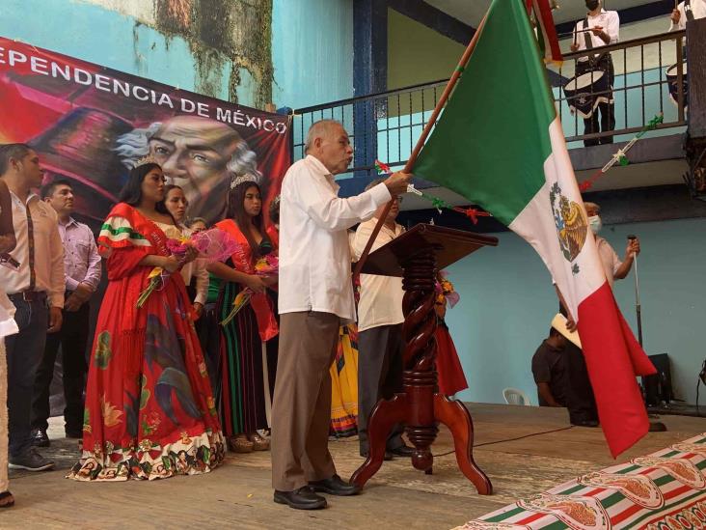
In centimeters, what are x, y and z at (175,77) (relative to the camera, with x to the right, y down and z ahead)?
(-190, -200, 824)

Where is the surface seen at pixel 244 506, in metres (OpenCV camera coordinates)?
(-0.41, 0.90, 2.88)

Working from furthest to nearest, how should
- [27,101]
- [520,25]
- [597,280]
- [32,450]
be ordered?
1. [27,101]
2. [32,450]
3. [520,25]
4. [597,280]

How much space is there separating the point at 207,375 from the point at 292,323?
134 cm

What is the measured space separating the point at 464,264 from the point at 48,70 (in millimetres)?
6329

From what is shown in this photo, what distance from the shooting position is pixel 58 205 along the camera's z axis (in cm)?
495

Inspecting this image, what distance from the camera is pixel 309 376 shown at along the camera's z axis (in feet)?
9.36

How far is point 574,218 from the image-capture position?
7.89ft

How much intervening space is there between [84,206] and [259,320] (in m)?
1.55

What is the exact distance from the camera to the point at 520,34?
2.74 m

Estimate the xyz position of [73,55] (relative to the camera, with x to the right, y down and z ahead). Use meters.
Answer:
(-2.58, -1.94, 7.14)

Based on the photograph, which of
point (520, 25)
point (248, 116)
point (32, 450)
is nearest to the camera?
point (520, 25)

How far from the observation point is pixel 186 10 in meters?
8.30

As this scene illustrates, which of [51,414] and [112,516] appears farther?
[51,414]

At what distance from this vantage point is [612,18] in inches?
299

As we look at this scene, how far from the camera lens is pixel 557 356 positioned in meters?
7.28

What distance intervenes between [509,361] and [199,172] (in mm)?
5292

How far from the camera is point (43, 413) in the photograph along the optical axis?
4707 millimetres

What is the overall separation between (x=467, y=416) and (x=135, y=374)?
1.64 m

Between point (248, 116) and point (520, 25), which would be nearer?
point (520, 25)

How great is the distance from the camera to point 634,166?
23.5 feet

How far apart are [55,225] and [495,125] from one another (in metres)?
2.76

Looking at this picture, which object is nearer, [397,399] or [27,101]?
[397,399]
